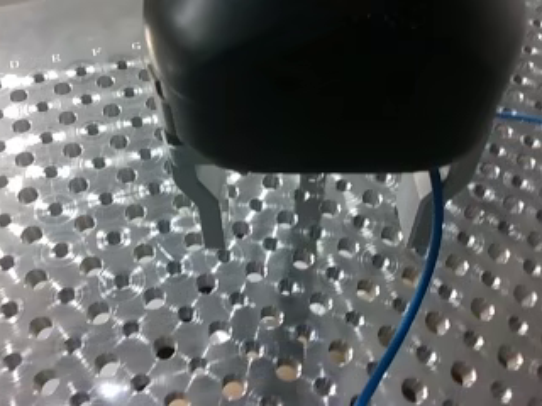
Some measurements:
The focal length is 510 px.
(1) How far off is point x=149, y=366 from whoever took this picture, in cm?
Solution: That's 17.9cm.
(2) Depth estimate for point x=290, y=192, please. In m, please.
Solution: Roughly 0.226m.
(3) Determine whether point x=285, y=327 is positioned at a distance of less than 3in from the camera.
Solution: nope
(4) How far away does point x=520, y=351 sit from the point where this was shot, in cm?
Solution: Around 19.0cm.
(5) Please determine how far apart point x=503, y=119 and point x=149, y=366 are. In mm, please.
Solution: It's about 204mm.
